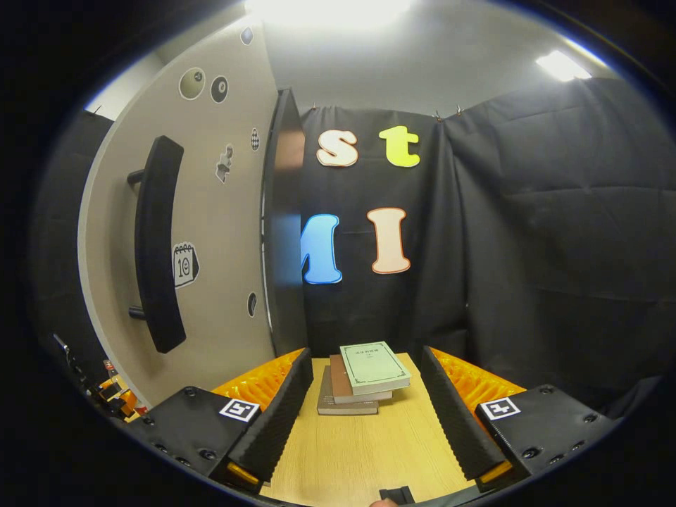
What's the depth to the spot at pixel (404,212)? Along the camera's viewing axis, the spot at pixel (404,212) is 36.8 inches out.
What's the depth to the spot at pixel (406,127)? Along the camera's viewing axis, the spot at pixel (406,127) is 38.3 inches out.
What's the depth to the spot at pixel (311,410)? Along the camera's viewing axis, the spot at pixel (311,410) is 17.5 inches out.
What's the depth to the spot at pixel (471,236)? Along the camera's viewing axis, the spot at pixel (471,236) is 32.9 inches out.
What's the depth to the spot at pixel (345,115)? Along the camera's viewing axis, the spot at pixel (345,115) is 38.4 inches out.
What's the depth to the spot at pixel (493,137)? Along the camera's viewing axis, the spot at pixel (493,137) is 27.0 inches out.
